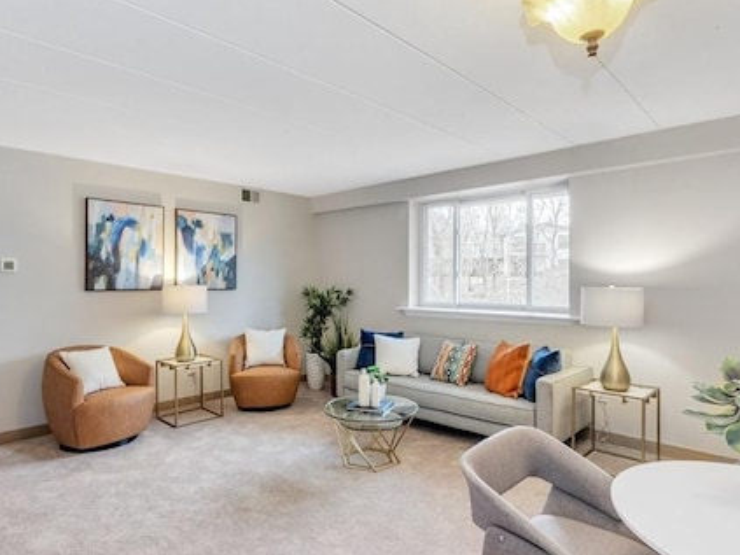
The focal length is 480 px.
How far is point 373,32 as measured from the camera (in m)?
2.09

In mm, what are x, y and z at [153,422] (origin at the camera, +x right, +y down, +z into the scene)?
(-2066, 1387, 4635)

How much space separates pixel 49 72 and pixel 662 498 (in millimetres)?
3234

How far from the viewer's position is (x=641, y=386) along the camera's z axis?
12.1 feet

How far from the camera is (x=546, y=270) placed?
4.44m

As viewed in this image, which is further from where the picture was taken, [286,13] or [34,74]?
[34,74]

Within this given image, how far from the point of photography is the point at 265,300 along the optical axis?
589 centimetres

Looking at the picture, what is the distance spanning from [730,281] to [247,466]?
3703 millimetres

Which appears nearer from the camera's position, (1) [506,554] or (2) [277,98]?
(1) [506,554]

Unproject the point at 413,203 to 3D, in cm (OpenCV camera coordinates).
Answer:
(50, -83, 542)

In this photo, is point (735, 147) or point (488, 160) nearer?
point (735, 147)

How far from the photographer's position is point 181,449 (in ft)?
12.8

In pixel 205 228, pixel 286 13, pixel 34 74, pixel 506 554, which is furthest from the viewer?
pixel 205 228

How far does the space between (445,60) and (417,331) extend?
3.38 metres

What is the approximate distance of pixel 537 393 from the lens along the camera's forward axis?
11.6 feet

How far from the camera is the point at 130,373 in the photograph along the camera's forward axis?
173 inches

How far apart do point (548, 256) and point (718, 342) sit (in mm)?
1479

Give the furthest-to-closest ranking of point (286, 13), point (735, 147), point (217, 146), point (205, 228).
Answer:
point (205, 228)
point (217, 146)
point (735, 147)
point (286, 13)

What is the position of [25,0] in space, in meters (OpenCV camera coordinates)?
(-1.33, -1.07, 1.86)

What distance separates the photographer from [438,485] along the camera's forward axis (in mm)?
3176

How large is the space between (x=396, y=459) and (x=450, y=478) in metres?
0.47

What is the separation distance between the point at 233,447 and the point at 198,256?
2183 mm

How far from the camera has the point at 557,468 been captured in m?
1.82
